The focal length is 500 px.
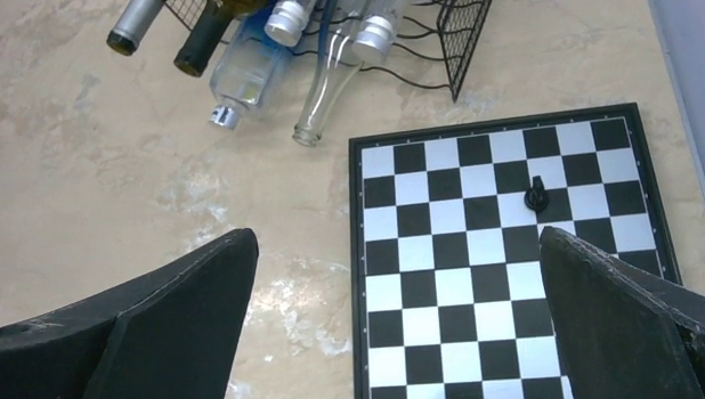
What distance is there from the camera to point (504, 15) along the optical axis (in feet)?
1.94

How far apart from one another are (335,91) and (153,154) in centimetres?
26.4

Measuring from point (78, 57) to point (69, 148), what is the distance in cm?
14.9

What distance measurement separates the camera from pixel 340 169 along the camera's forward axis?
585mm

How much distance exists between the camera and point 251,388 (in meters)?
0.54

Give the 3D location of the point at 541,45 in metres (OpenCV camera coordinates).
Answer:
(0.225, -0.185, 0.566)

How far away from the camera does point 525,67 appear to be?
0.56 metres

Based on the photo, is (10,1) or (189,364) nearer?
(189,364)

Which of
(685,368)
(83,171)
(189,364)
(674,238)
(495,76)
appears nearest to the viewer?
(685,368)

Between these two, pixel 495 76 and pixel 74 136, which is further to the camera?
pixel 74 136

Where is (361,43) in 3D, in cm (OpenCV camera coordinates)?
(0.8, -13.7, 43.1)

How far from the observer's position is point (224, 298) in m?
0.12

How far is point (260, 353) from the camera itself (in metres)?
0.54

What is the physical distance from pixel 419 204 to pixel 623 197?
20.6cm

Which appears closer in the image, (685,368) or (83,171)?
(685,368)

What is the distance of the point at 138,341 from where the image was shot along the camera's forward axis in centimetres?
8.4

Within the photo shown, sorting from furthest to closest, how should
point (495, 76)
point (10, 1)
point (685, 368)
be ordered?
point (10, 1) > point (495, 76) > point (685, 368)

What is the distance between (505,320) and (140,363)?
43.2 centimetres

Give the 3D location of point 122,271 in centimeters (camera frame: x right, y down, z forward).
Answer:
(-27.2, 8.6, 62.0)

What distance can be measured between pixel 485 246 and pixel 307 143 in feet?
0.74

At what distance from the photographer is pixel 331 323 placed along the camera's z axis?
0.53 meters

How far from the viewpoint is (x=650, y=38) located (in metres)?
0.53

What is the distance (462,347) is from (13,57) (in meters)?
0.78
